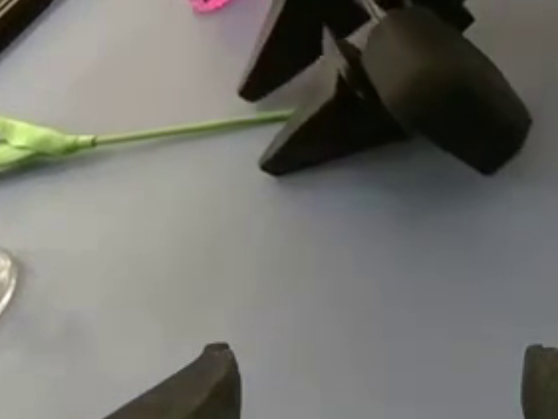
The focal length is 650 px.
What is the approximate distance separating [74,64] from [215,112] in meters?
0.153

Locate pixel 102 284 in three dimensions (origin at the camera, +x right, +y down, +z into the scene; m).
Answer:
(-0.079, 0.034, 0.294)

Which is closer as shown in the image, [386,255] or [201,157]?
[386,255]

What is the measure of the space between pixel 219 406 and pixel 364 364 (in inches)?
5.25

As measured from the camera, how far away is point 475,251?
22.4 centimetres

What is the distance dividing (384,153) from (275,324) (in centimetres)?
8.8

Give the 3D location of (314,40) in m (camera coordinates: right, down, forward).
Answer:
(0.018, -0.081, 0.319)

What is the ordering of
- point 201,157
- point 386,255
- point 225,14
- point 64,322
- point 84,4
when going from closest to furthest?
point 386,255 → point 64,322 → point 201,157 → point 225,14 → point 84,4

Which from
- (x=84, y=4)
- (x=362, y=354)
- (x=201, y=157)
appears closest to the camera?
(x=362, y=354)

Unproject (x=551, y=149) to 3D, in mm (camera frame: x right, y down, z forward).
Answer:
(103, -23, 239)

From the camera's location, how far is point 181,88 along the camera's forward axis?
1.224ft

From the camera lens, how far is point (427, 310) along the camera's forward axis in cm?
21.7

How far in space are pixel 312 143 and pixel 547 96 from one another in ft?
0.320

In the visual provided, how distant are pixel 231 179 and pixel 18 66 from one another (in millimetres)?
256

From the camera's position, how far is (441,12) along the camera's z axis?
256 millimetres

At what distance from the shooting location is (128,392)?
248 mm

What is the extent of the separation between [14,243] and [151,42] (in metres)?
0.157

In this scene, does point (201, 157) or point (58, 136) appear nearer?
point (201, 157)

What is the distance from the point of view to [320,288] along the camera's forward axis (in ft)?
0.794

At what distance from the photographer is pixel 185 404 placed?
80 millimetres

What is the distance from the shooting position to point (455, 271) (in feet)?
0.730

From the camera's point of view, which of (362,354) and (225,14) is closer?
(362,354)

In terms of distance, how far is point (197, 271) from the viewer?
0.275m
